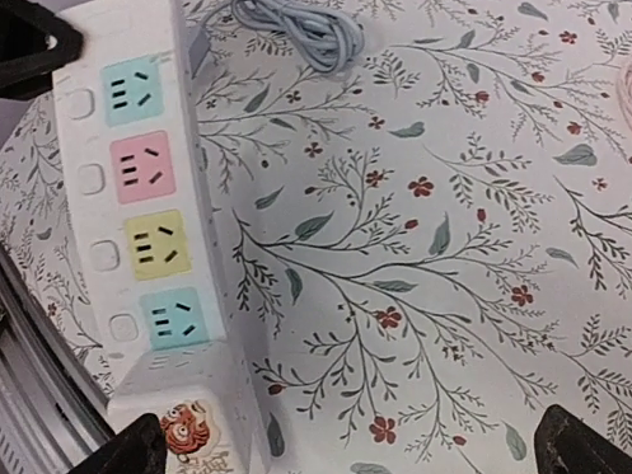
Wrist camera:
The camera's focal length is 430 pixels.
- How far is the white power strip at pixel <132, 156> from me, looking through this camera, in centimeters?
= 21
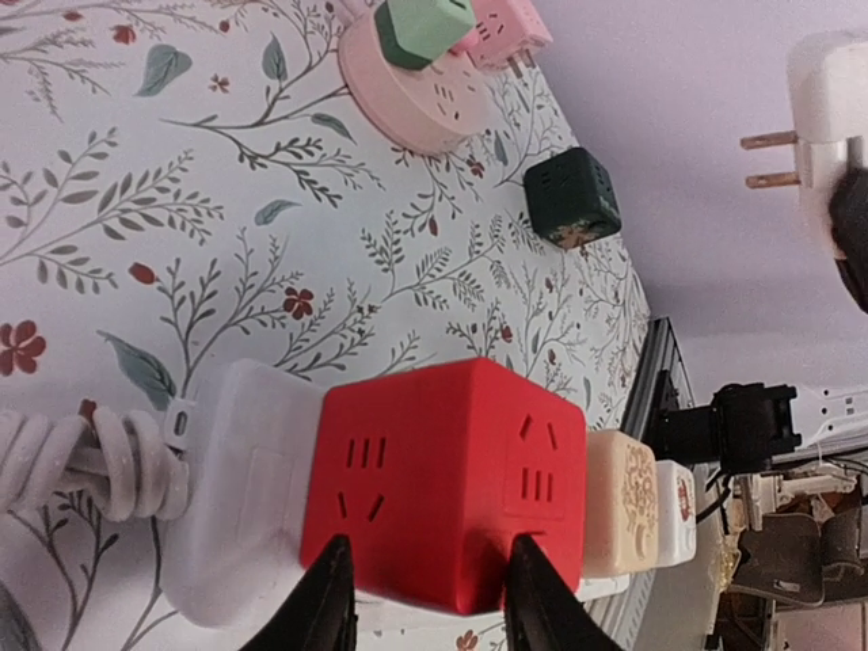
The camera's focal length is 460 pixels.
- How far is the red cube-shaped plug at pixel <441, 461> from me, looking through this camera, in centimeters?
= 10
